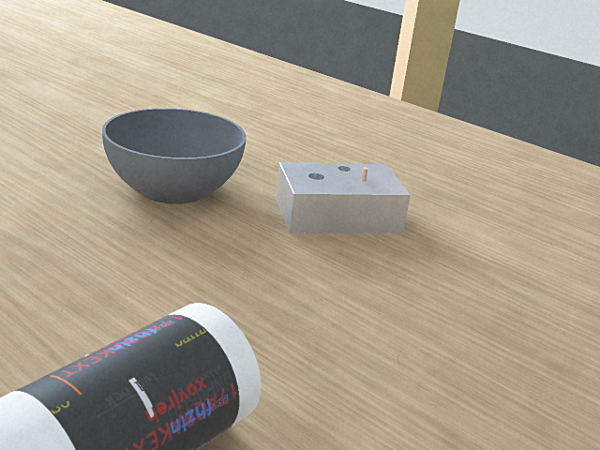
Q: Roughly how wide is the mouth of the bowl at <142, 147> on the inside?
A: 110mm
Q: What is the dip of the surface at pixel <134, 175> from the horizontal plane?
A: 68°
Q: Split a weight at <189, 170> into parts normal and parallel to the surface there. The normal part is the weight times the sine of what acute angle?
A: 8°
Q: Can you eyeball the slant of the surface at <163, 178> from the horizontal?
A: 72°
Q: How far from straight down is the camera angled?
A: 63°
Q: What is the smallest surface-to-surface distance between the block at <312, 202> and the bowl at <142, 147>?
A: 31mm
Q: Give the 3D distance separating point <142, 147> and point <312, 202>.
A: 172mm
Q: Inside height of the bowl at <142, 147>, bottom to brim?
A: 47mm
